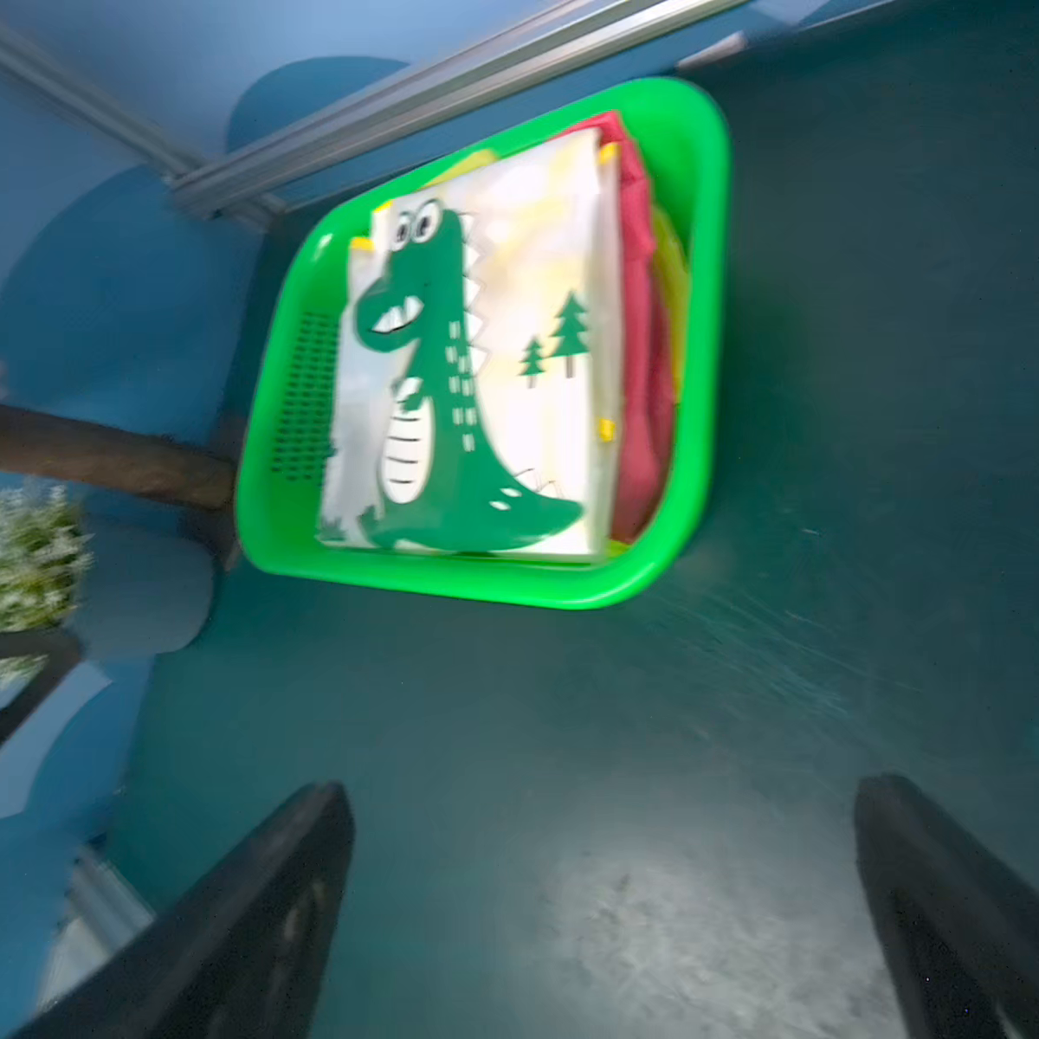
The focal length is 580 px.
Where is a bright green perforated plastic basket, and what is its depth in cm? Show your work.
Pixel: (674, 120)
Edge pixels: (460, 596), (512, 128)
Apparent size = √((512 - 460)² + (596 - 128)²) = 471 px
Actual size ≈ 27.5 cm
Depth = focal length · actual size / apparent size = 580 · 27.5 / 471 = 33.9 cm
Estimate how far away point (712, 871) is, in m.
0.305
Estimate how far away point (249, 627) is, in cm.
58.0
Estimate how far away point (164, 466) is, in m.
0.579
